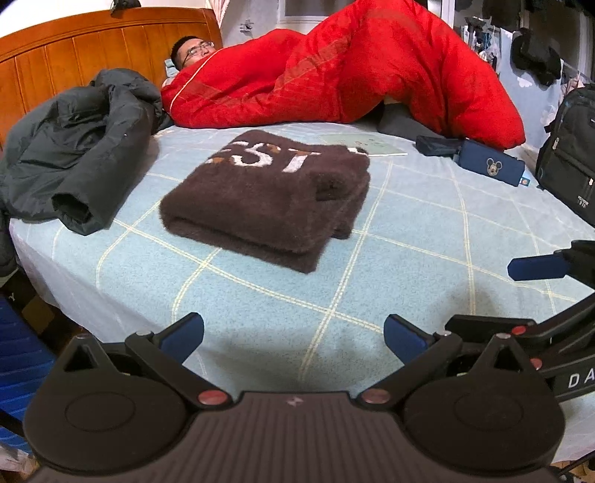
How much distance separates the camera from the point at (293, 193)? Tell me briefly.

Depth: 30.1 centimetres.

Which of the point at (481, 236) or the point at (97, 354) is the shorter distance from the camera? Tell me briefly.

The point at (97, 354).

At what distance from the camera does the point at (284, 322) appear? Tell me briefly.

Around 26.5 centimetres.

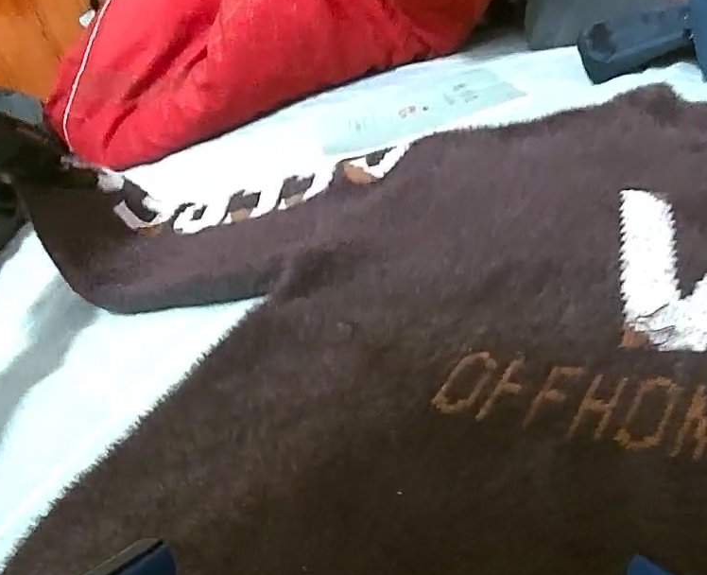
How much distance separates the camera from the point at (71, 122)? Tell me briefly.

Depth: 98.4 centimetres.

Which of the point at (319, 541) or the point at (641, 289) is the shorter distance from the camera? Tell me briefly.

The point at (319, 541).

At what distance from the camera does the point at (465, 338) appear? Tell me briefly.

Around 28.5 centimetres.

